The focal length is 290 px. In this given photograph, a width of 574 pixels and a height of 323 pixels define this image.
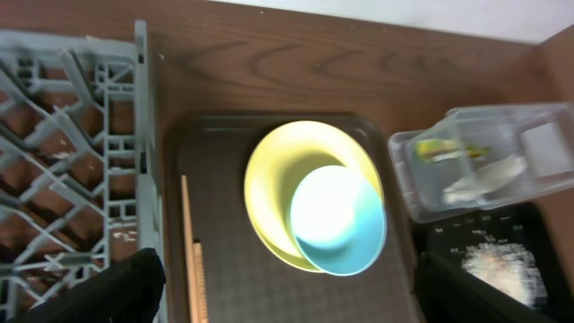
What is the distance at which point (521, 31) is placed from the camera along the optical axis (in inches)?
26.32

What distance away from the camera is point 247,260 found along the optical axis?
32.2cm

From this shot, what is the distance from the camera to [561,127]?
1.623ft

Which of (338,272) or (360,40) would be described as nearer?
(338,272)

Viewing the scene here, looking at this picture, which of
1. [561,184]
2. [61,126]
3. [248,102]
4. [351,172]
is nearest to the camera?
[61,126]

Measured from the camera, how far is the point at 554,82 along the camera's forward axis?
71.0cm

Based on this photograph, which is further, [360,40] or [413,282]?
[360,40]

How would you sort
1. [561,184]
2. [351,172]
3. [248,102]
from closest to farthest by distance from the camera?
1. [351,172]
2. [248,102]
3. [561,184]

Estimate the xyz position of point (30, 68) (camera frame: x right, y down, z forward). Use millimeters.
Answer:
(-253, -91, 282)

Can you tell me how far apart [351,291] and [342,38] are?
15.18 inches

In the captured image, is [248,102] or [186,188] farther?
[248,102]

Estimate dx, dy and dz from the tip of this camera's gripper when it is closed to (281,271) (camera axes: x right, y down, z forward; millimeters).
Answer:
(-8, 91, 237)

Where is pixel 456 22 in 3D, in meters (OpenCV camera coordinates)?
(0.338, -0.280, 0.581)

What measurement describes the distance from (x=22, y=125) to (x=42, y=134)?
0.021 metres

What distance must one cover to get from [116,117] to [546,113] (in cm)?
65.2

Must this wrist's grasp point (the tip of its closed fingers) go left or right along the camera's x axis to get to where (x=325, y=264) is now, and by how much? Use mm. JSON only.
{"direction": "right", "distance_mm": 40}

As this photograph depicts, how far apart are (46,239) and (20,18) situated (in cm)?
24.1

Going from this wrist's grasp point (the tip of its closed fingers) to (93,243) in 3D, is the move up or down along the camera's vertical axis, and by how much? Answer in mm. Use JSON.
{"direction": "down", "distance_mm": 42}

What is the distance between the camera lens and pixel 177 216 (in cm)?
30.2

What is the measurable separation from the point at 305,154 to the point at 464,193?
26.2 cm

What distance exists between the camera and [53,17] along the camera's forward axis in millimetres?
323

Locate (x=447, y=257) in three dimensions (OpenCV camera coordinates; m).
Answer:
(0.233, 0.141, 0.426)

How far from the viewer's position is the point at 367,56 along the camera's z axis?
49.2 cm

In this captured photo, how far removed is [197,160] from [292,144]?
0.388 ft

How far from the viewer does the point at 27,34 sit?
28.0cm

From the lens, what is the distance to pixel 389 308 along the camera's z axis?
0.369 meters

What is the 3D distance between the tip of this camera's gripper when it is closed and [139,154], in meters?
0.177
